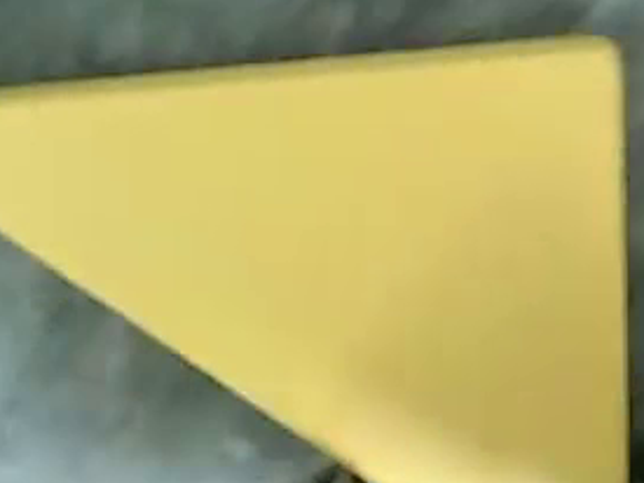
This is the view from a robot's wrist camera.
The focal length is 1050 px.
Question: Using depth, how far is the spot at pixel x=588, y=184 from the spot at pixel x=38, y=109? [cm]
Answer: 5.0cm

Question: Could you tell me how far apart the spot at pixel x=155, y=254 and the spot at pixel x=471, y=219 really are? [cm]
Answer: 3.0cm

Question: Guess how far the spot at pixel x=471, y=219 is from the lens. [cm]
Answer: 9.8cm

